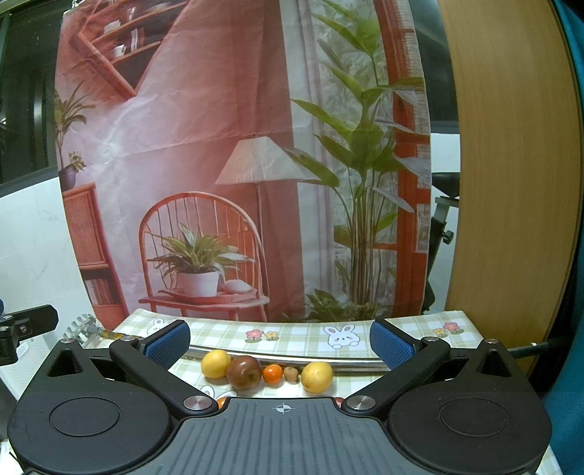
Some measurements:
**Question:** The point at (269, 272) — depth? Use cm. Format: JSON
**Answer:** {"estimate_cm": 83}

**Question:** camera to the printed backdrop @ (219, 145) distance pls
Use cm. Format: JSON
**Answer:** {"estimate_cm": 71}

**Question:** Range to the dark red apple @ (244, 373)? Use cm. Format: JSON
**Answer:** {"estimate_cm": 43}

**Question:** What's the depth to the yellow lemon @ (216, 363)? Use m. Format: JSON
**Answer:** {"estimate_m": 0.46}

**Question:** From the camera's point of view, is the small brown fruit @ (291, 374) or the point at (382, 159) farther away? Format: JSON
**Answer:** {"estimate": "point at (382, 159)"}

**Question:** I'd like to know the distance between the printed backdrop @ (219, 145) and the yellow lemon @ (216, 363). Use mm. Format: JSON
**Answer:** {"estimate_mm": 549}

